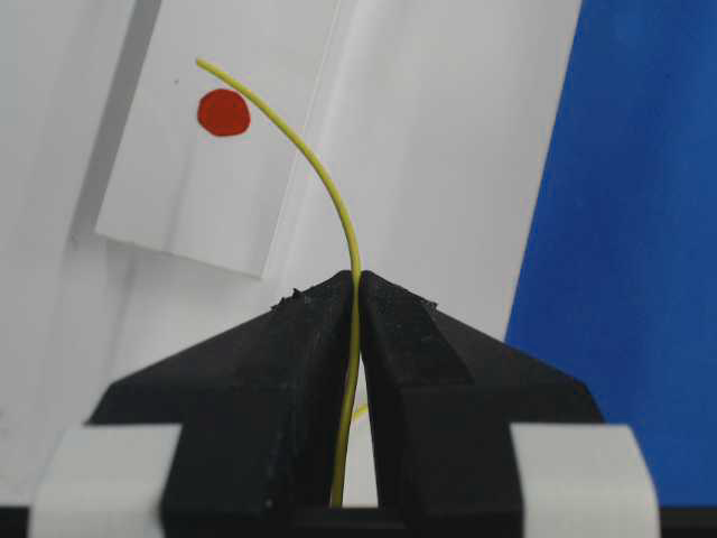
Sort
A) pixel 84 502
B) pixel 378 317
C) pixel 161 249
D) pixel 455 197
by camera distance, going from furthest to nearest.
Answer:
pixel 455 197, pixel 161 249, pixel 378 317, pixel 84 502

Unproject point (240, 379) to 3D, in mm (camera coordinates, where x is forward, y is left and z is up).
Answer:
(79, 12, -13)

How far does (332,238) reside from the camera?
0.247 m

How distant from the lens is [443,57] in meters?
0.256

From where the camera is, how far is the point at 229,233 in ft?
0.740

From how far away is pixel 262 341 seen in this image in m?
0.097

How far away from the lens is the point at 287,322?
110mm

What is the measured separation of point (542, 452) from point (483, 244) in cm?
19.0

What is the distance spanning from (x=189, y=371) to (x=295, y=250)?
163 millimetres

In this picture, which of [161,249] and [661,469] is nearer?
[161,249]

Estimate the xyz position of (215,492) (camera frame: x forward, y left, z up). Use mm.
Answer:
(63, 11, -20)

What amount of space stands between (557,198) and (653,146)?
1.71 inches

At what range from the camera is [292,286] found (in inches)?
9.57

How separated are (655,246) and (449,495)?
23.0cm

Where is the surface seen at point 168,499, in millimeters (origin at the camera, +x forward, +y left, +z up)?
(62, 16, -21)

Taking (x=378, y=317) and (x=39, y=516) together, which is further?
(x=378, y=317)

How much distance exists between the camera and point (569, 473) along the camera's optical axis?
6.5 cm

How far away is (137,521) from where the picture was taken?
63 mm

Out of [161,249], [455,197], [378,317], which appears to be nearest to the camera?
[378,317]

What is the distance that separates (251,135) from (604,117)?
0.135m

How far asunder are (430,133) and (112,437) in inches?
7.97

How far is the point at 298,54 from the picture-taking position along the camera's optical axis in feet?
0.755

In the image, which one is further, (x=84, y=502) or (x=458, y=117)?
(x=458, y=117)
